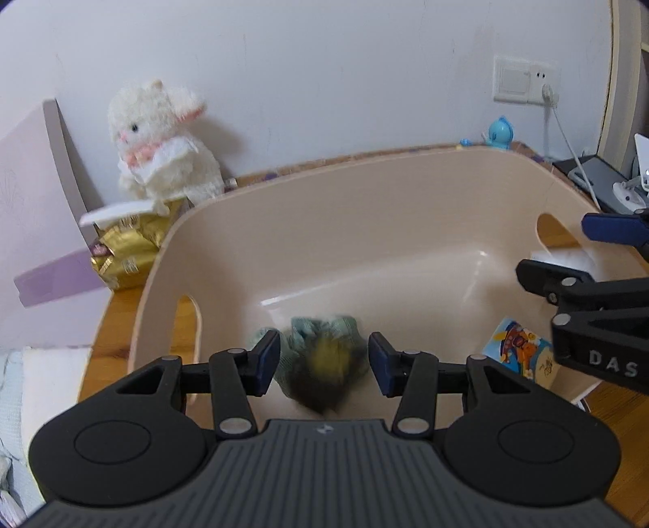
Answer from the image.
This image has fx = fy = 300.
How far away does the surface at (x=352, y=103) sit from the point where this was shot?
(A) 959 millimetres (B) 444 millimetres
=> (B) 444 millimetres
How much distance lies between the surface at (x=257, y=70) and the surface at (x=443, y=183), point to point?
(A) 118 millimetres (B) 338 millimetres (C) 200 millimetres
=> (B) 338 millimetres
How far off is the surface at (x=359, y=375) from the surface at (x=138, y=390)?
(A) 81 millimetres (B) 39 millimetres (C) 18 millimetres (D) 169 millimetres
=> (D) 169 millimetres
